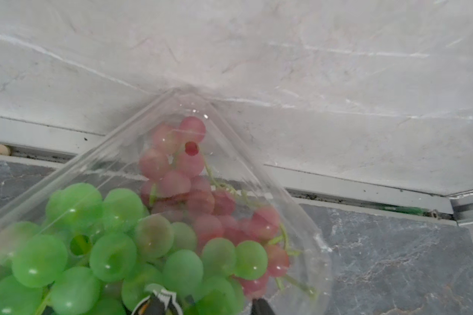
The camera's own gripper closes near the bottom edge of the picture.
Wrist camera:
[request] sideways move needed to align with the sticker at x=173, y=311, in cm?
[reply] Roughly 1.3cm to the left.
